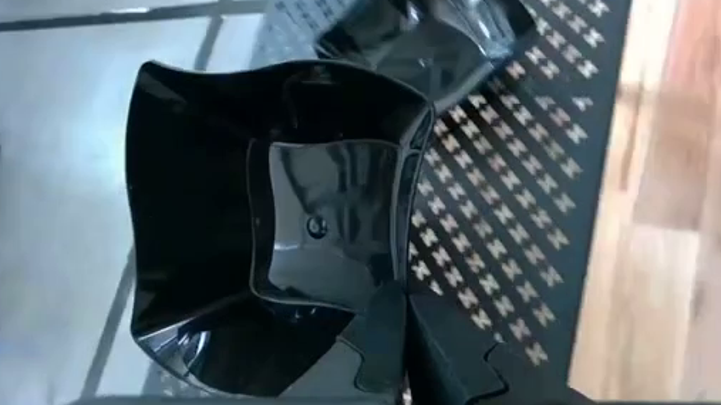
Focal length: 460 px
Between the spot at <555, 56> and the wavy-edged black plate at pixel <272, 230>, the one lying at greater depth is the spot at <555, 56>.
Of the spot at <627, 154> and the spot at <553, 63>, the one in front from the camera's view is the spot at <553, 63>.
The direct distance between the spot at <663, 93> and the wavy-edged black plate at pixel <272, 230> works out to 30.9 cm.
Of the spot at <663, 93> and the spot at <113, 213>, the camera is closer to the spot at <663, 93>.
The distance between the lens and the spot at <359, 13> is 24.1 cm.
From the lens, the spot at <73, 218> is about 191.9 cm away.
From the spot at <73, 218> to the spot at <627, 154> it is 211.7 cm.
